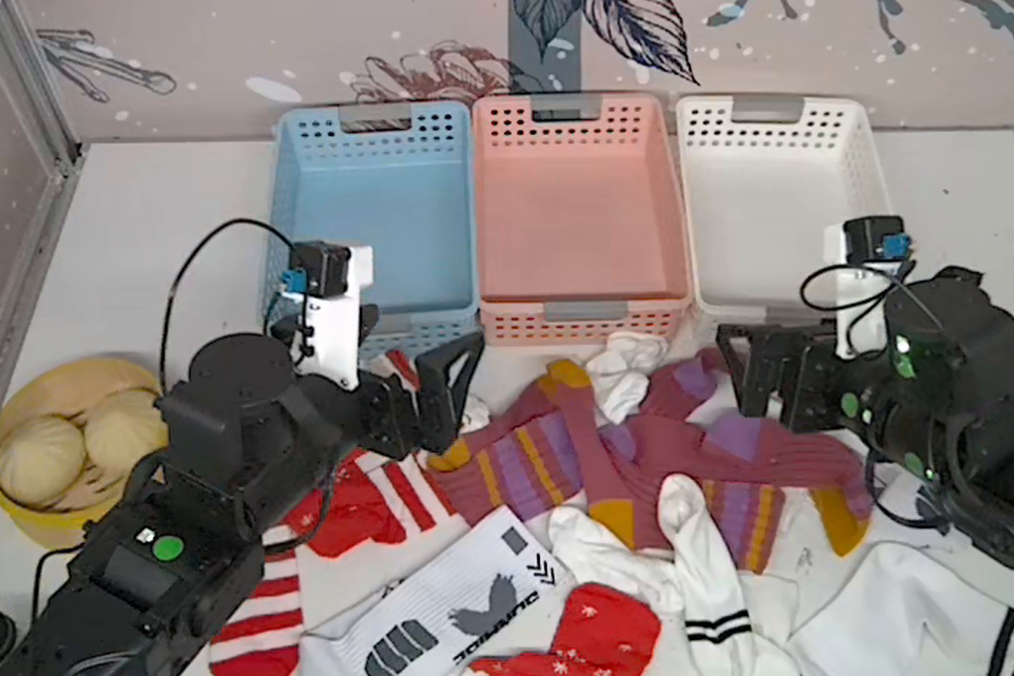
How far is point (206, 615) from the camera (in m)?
0.55
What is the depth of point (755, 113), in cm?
120.8
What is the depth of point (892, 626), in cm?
86.0
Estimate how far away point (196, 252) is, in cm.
53.7
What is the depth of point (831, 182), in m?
1.19
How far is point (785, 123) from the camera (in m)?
1.19
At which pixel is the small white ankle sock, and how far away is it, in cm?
(592, 553), 88.5 cm
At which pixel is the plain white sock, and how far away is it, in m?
(852, 656), 0.846 m
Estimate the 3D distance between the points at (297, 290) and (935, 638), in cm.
59.7
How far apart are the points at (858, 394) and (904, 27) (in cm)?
67.6
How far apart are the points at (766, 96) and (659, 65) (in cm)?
13.1
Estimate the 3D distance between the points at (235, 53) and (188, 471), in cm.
72.8
